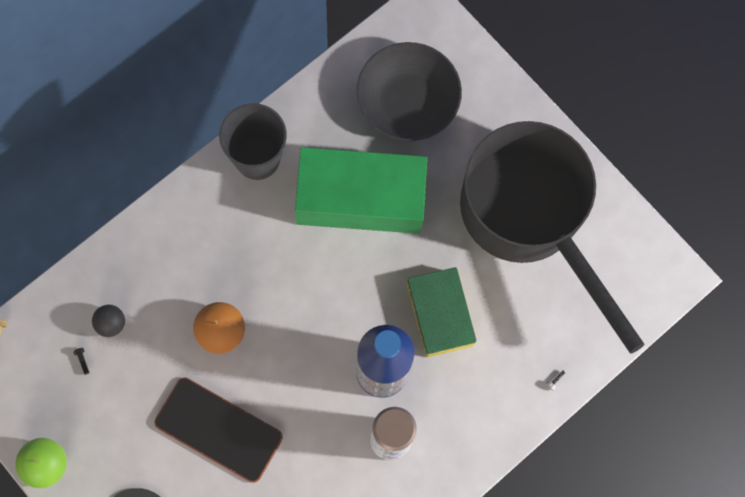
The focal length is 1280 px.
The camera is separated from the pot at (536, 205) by 1.73 meters.
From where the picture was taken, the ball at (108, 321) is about 1.64 meters away.
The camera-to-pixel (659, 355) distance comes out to 2.58 meters.
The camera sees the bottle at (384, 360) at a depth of 1.49 meters.
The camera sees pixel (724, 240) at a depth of 2.64 meters.
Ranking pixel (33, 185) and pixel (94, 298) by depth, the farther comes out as pixel (33, 185).
